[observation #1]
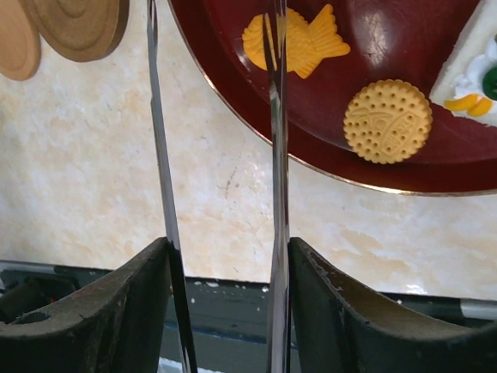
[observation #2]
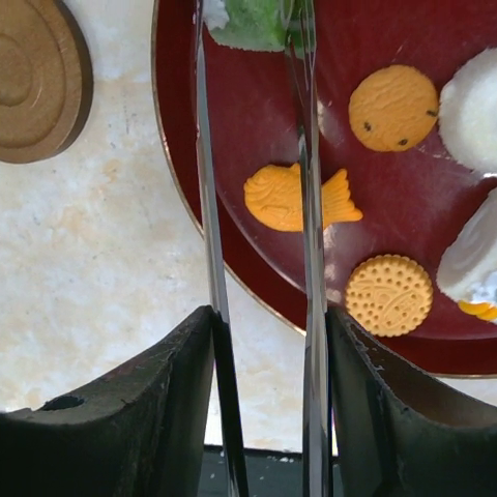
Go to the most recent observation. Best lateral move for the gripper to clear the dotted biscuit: left.
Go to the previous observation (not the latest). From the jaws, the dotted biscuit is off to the right as seen in the photo.
